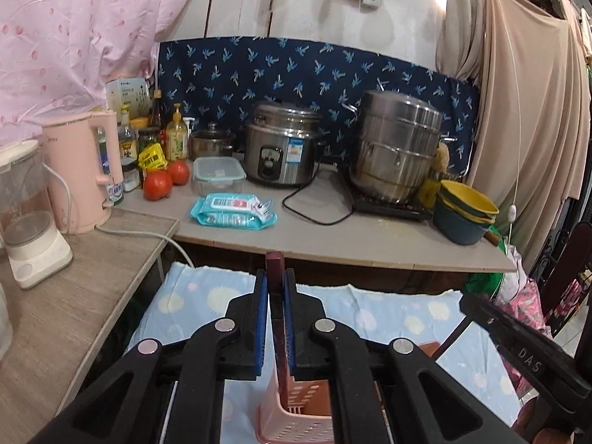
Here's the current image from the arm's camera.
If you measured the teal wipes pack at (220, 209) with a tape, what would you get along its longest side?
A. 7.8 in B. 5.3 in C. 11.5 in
A. 7.8 in

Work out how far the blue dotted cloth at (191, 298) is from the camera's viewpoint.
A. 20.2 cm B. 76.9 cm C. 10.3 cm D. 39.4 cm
D. 39.4 cm

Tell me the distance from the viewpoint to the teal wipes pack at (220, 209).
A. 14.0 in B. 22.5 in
B. 22.5 in

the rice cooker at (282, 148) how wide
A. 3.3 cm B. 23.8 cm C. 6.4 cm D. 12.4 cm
B. 23.8 cm

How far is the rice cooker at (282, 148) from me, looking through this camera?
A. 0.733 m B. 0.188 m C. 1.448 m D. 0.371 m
A. 0.733 m

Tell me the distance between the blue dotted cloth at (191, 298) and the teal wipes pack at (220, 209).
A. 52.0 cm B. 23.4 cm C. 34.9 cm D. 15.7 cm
B. 23.4 cm

